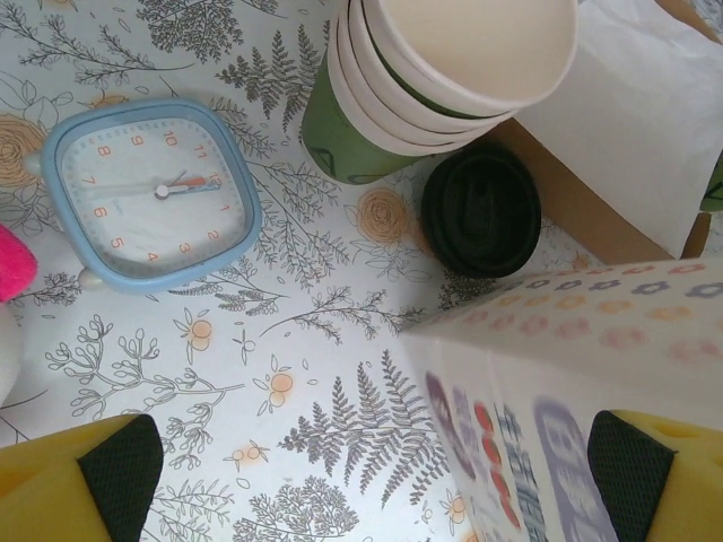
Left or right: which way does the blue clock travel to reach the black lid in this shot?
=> Right.
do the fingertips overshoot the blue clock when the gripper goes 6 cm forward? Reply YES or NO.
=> NO.
